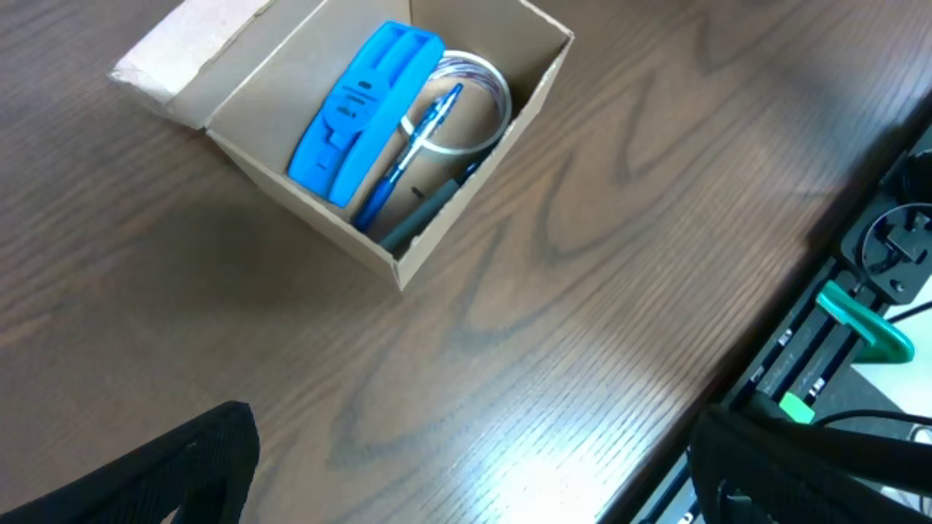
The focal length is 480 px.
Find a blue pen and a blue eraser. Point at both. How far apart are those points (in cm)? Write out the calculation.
Blue pen: at (434, 115), depth ≈ 36.0 cm
Blue eraser: at (370, 99), depth ≈ 33.8 cm
Gap in the image plane ≈ 4.5 cm
Depth gap = 36.0 - 33.8 = 2.2 cm
Distance = sqrt(gap in the image plane^2 + depth gap^2) = sqrt(4.5^2 + 2.2^2) = 5.0 cm
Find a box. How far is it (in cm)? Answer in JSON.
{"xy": [235, 67], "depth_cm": 28.0}
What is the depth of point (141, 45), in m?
0.345
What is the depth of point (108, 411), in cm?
32.3
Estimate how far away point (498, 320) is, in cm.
35.8
